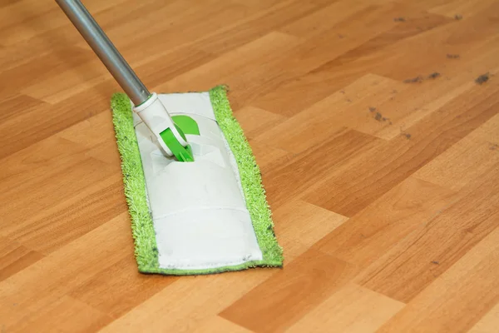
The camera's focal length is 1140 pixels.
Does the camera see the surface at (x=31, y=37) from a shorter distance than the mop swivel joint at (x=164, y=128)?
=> No.
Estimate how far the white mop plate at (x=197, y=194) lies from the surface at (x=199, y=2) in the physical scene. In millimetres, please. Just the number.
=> 1006
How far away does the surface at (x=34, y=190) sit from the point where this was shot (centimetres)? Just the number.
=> 189.8
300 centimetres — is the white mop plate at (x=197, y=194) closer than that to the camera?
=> Yes.
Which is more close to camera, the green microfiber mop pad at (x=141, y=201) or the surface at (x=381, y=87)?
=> green microfiber mop pad at (x=141, y=201)
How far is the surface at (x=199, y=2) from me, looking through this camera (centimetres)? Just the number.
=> 266.5
